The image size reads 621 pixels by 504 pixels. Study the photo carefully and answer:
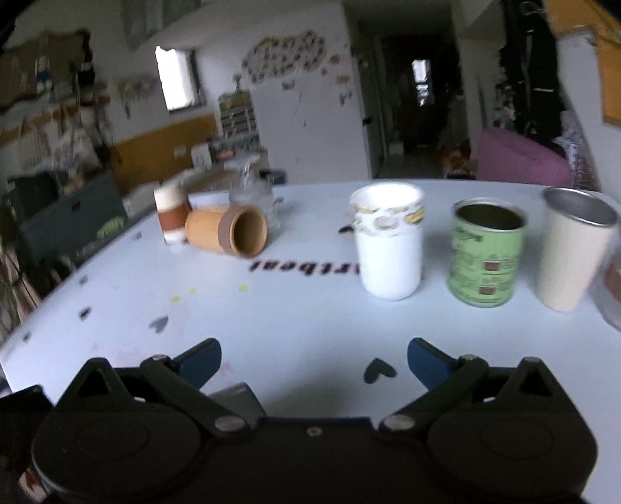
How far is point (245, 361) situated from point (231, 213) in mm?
196

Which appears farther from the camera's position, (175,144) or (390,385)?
(175,144)

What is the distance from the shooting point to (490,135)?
967mm

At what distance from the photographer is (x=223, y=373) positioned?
0.224 m

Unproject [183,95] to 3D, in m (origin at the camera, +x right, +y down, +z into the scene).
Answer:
(-1.438, -1.852, 2.436)

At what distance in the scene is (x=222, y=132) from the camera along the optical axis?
9.181ft

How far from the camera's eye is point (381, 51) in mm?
3123

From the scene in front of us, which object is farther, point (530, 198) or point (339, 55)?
point (339, 55)

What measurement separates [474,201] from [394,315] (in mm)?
136

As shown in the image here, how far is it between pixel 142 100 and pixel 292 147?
1581 millimetres

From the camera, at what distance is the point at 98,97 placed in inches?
57.20

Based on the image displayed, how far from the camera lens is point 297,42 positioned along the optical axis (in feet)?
6.954

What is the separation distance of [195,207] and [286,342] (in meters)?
0.542

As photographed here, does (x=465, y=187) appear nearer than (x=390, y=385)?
No

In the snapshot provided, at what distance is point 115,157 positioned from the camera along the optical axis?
68.82 inches

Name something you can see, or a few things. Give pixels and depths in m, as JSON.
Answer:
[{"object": "white cup", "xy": [390, 242], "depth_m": 0.223}, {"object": "wooden cup", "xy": [229, 231], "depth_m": 0.342}]

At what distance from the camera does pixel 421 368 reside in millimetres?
112

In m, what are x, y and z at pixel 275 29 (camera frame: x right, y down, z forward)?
(-0.413, -2.338, 2.076)
